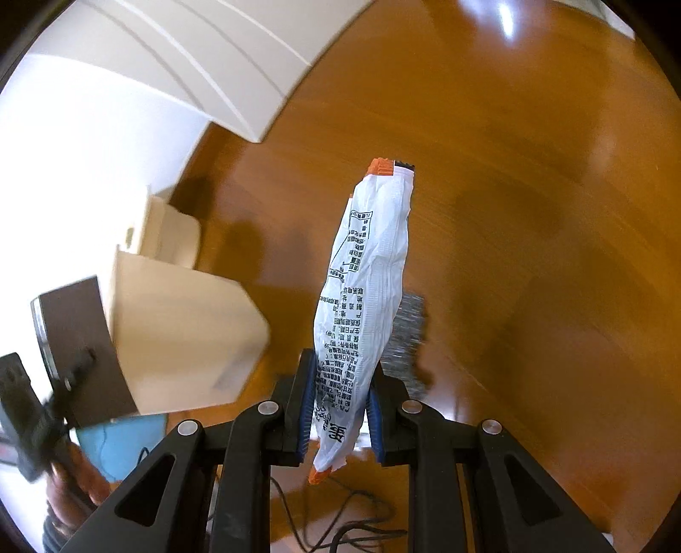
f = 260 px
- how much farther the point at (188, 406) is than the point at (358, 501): 6.5 centimeters
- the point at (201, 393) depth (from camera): 35.5 centimeters
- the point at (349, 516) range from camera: 28.7 centimeters
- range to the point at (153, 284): 30.7 centimeters
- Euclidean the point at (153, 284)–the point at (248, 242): 22.6 centimeters
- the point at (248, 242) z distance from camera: 49.9 centimeters
